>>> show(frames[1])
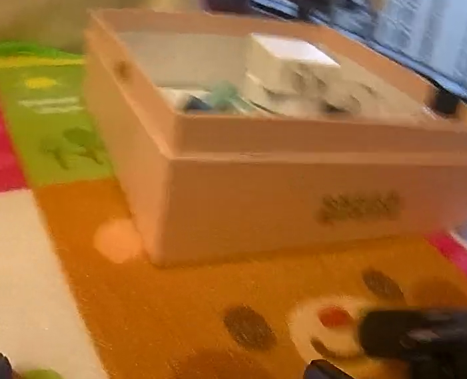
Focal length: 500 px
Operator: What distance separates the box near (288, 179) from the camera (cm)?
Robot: The depth is 20.6 cm.
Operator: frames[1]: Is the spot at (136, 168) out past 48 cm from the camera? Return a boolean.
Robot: False
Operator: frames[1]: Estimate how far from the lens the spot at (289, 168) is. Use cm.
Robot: Approximately 20.2 cm.
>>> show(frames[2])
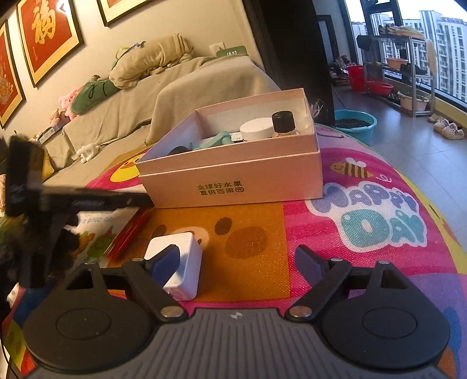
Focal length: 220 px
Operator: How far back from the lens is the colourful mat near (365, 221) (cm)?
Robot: About 16.7 cm from the camera.
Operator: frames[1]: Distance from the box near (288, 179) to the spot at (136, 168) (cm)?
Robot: I'd say 6.8 cm.
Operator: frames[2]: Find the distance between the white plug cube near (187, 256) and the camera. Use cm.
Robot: It's 16.0 cm away.
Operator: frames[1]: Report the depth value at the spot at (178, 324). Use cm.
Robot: Looks like 18.0 cm.
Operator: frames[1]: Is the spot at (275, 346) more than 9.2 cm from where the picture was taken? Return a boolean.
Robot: True
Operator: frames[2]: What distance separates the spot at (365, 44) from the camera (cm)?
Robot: 172.2 cm or so.
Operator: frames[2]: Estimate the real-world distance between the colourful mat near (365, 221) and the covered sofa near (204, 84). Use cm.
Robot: I get 44.4 cm.
